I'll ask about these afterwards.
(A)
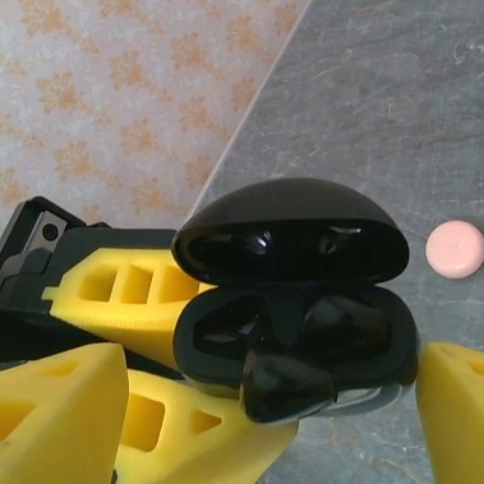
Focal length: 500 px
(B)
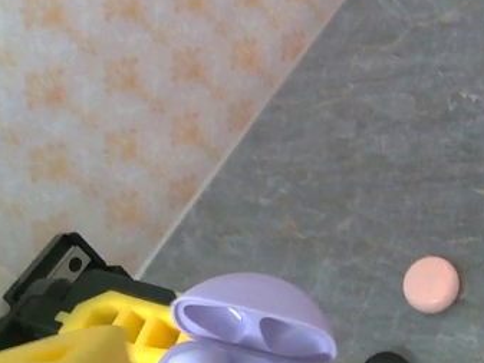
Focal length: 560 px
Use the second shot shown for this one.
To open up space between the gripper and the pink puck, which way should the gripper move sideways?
left
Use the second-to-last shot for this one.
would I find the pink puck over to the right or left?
right
